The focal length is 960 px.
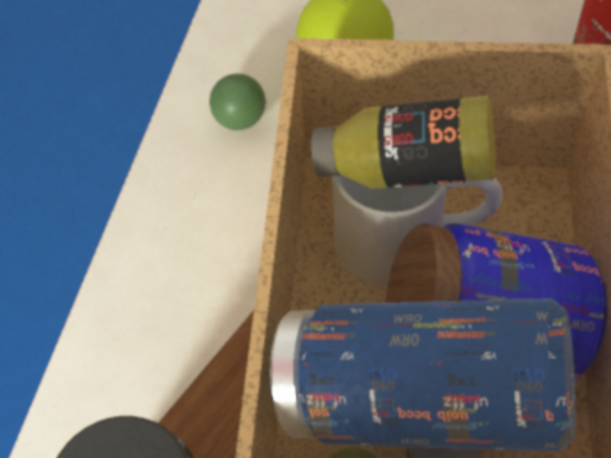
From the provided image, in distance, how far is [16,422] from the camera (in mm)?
1534

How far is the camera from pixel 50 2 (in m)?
2.059

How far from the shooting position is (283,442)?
23.17 inches

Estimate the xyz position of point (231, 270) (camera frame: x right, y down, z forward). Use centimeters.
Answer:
(-5.2, 2.9, 66.1)

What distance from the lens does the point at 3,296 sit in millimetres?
1662

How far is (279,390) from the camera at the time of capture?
0.484 meters

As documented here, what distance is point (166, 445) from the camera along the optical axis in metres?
0.488

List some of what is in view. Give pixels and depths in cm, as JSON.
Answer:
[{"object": "bottle", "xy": [411, 144], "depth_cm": 54.7}]

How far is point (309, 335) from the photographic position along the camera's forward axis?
1.588 ft

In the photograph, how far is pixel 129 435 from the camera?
49.1 cm

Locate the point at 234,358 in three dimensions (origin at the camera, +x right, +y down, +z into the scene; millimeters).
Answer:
(-47, 84, 623)
